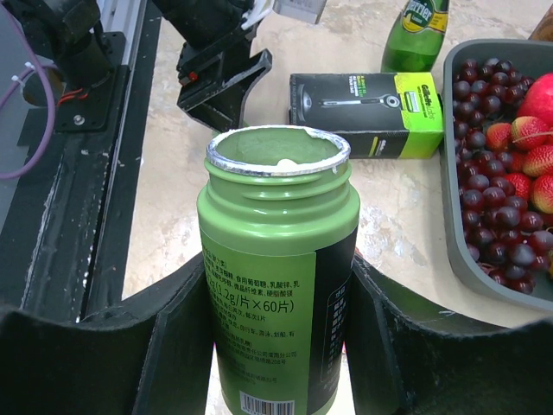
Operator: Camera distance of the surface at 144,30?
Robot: 56.1cm
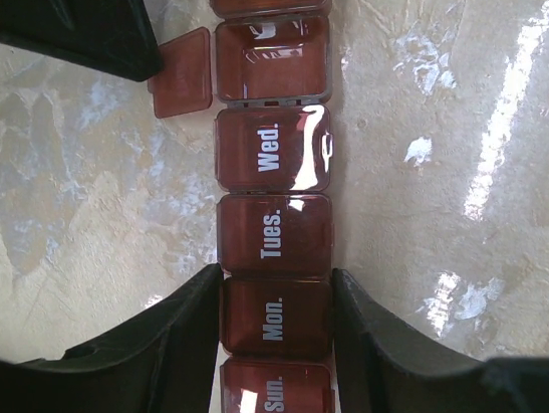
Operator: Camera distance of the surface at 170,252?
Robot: 16.9cm
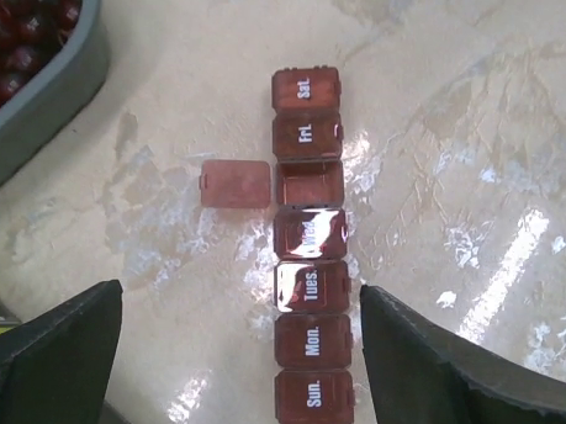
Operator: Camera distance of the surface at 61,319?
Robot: 10.7cm
